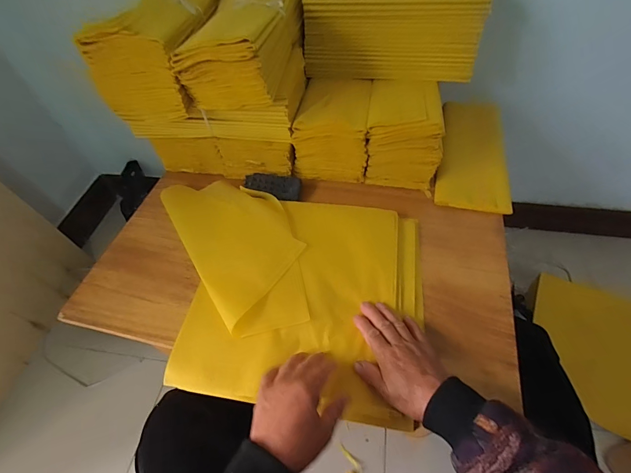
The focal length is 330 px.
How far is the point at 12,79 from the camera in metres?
0.954

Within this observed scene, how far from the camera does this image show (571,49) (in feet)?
3.695

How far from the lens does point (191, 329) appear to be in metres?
0.462

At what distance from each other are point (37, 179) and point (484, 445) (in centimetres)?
132.6

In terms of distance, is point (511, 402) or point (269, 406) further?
point (511, 402)

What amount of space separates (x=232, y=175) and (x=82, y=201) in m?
0.822

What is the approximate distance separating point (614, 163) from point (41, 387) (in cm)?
177.6

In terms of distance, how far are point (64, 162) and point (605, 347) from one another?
167.5 cm

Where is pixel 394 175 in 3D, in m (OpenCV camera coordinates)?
(0.148, -0.113, 0.607)

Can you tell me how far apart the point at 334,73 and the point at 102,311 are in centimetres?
59.5

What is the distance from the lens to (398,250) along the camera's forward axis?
524mm

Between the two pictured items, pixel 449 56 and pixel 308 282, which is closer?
pixel 308 282

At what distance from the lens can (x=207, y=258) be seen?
1.703 feet

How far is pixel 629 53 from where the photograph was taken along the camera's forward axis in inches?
38.51

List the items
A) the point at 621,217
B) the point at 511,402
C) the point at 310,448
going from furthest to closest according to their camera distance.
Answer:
the point at 621,217
the point at 511,402
the point at 310,448

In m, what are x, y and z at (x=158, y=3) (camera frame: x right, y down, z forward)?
(-0.259, -0.384, 0.538)

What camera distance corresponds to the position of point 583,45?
1096 millimetres

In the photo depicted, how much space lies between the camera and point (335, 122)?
552 millimetres

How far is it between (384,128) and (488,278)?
28.7cm

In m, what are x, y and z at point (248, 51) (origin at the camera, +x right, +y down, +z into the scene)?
(-0.092, -0.256, 0.450)

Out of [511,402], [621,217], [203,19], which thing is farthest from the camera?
[621,217]

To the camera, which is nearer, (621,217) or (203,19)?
(203,19)

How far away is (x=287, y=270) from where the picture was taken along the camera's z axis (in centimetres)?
50.4
